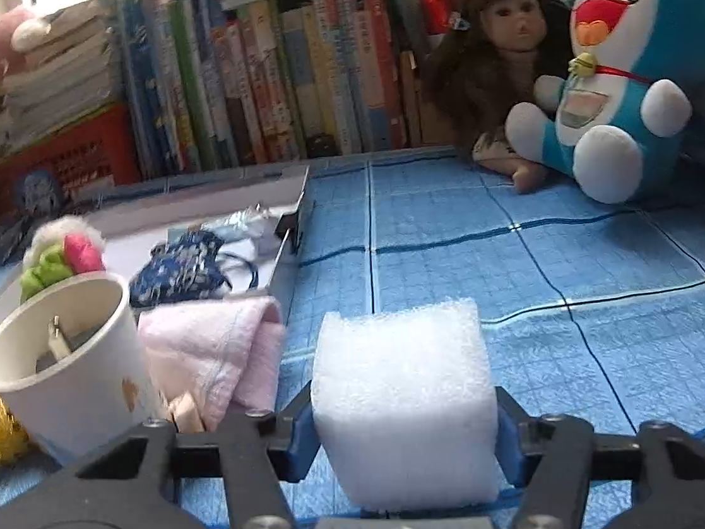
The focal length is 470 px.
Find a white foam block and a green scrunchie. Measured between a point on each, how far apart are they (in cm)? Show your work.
White foam block: at (405, 417), depth ≈ 11.3 cm
Green scrunchie: at (51, 269), depth ≈ 28.9 cm
Difference across the image ≈ 27.7 cm
Depth difference = 28.9 − 11.3 = 17.6 cm
Straight-line distance = √(difference across the image² + depth difference²) = √(27.7² + 17.6²) = 32.8 cm
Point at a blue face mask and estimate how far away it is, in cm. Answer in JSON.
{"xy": [181, 272], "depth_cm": 29.0}
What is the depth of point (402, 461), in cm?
11.9
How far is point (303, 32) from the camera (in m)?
0.534
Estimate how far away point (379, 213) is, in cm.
40.3
